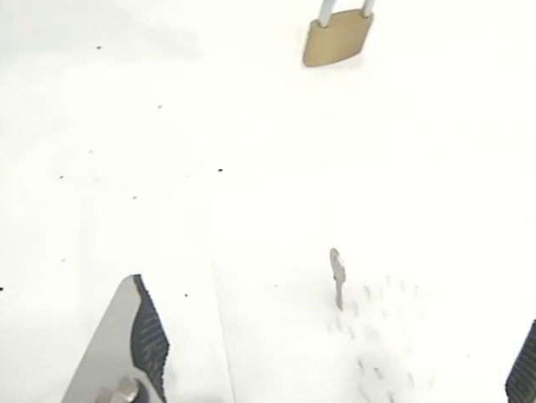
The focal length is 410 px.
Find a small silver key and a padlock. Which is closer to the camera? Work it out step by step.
Small silver key: at (337, 275), depth ≈ 22.5 cm
Padlock: at (337, 30), depth ≈ 25.3 cm
Compare the depths: 22.5 < 25.3
Closer to the camera: small silver key
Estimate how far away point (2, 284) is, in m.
0.194
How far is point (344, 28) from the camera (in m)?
0.255
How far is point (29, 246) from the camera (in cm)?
20.3
